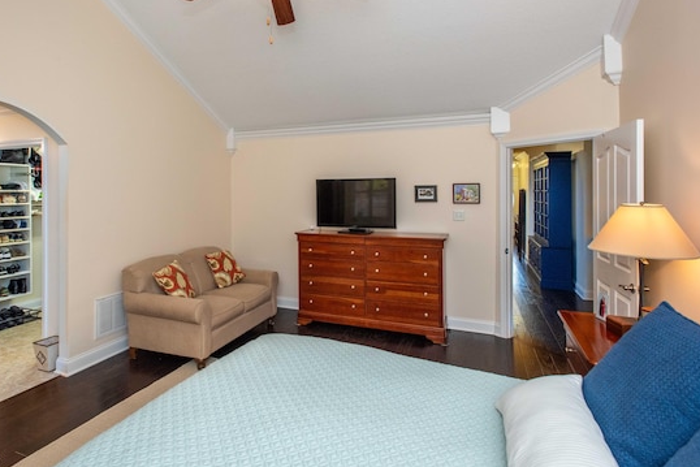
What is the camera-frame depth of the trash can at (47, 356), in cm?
343.0
